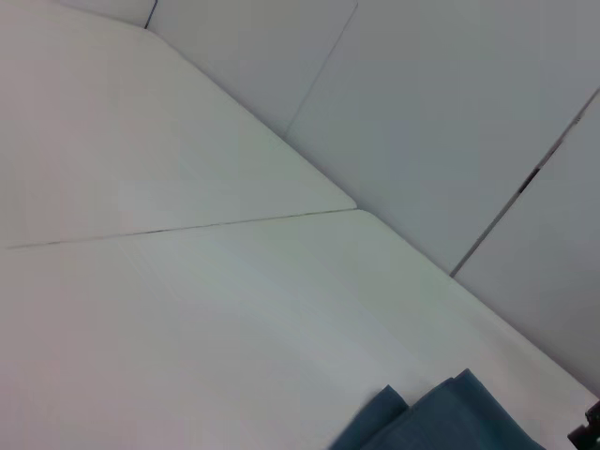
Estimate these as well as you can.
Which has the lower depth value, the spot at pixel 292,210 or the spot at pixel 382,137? the spot at pixel 292,210
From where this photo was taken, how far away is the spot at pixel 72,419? ~331 mm
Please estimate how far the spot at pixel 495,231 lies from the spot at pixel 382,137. ~225 mm
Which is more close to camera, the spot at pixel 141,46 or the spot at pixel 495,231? the spot at pixel 495,231
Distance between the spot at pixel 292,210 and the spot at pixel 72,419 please ~468 mm
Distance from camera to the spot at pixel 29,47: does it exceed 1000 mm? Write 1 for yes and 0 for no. 0
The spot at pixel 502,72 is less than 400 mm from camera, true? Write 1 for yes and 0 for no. 0
